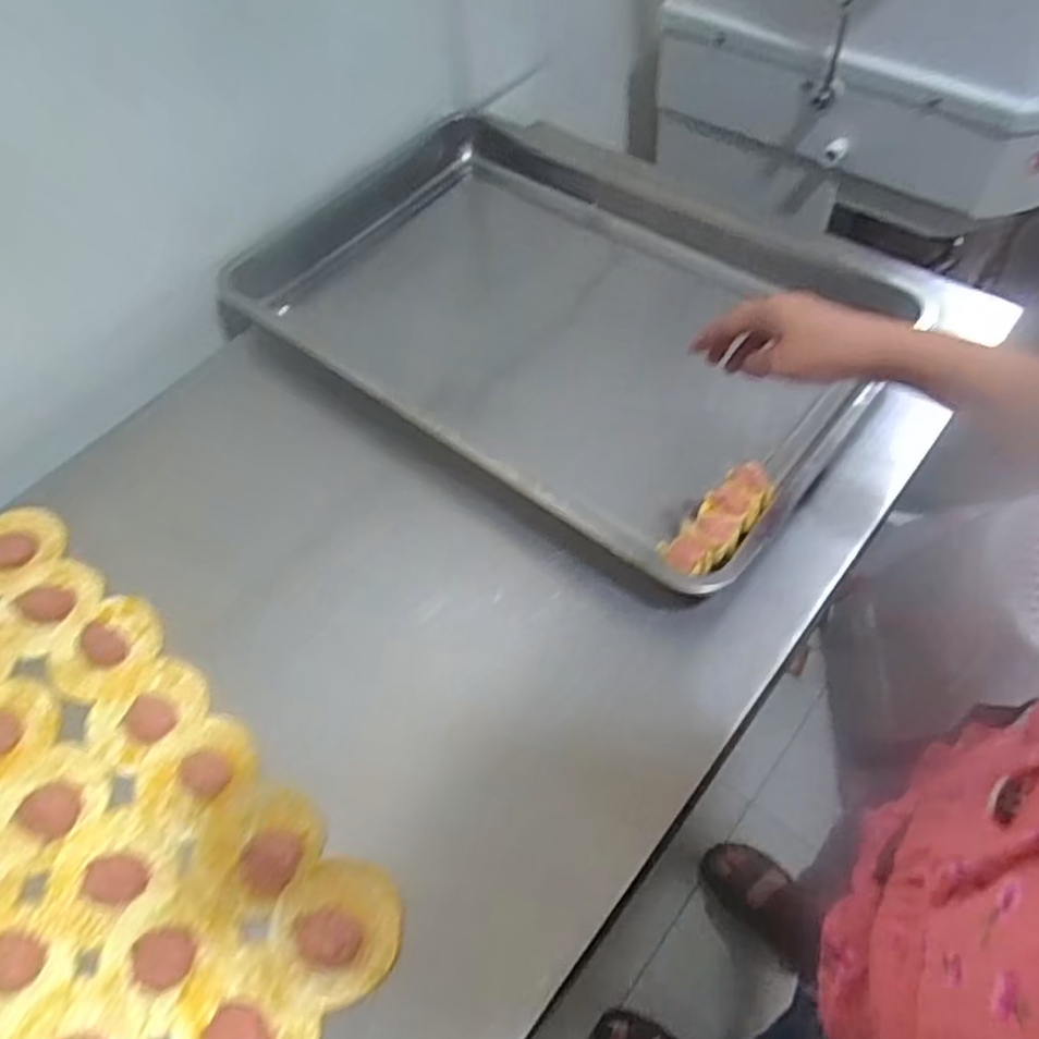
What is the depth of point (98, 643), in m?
0.580
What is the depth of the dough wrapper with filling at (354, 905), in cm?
46.2
